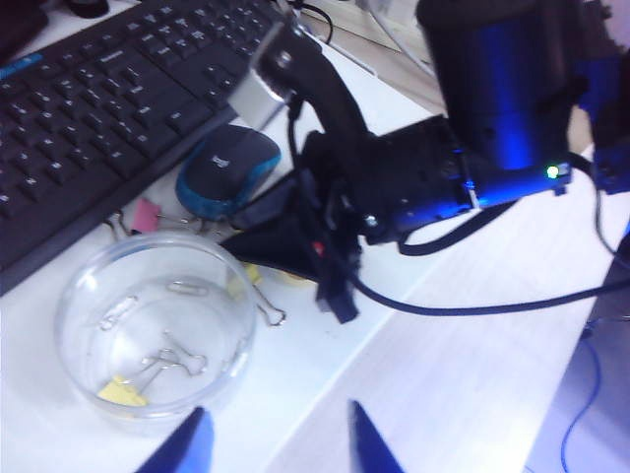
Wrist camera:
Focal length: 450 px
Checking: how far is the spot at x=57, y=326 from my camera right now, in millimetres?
~221 mm.

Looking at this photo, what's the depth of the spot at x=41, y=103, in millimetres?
~330 mm.

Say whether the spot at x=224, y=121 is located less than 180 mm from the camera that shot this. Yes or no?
No.

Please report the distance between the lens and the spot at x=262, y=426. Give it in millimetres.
~273 mm.

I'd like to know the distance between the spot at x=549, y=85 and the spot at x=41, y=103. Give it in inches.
~13.2 in.

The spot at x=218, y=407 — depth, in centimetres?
~27.4 cm.

